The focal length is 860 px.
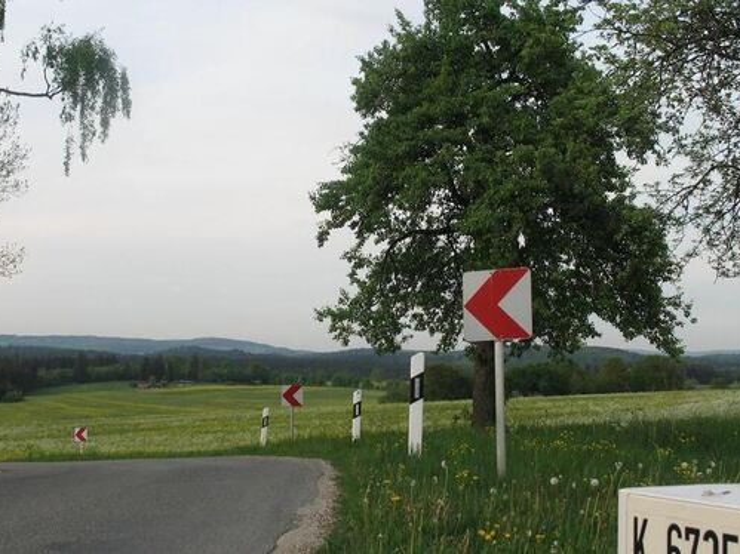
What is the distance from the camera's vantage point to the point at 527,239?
1942 centimetres

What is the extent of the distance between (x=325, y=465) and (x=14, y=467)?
838 cm

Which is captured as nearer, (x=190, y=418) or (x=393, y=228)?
(x=393, y=228)

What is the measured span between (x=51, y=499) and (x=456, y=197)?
12.9 meters

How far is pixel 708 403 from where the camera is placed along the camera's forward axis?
1332 inches

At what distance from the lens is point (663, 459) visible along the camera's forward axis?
37.9ft

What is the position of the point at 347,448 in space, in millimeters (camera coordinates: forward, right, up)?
(17065, -442, -3384)

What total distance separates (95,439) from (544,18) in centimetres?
2577

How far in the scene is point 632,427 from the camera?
17.7m

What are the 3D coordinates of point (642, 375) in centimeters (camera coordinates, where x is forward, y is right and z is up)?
(7999, 2473, -896)

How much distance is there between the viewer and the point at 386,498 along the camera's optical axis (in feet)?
27.4

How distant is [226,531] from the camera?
7727 mm

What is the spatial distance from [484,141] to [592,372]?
2320 inches

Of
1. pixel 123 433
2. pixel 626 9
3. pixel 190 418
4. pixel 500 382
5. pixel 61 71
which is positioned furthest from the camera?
pixel 190 418

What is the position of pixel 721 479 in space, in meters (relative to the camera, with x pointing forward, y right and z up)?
(10.00, 3.96, -2.29)

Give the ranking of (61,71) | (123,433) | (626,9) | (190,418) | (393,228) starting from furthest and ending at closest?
1. (190,418)
2. (123,433)
3. (393,228)
4. (61,71)
5. (626,9)

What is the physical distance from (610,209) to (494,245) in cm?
280

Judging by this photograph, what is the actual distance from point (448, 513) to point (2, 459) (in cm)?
2173

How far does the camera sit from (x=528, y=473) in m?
9.79

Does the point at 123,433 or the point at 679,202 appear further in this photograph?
the point at 123,433

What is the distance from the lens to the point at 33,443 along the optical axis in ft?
118

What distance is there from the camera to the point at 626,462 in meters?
10.9
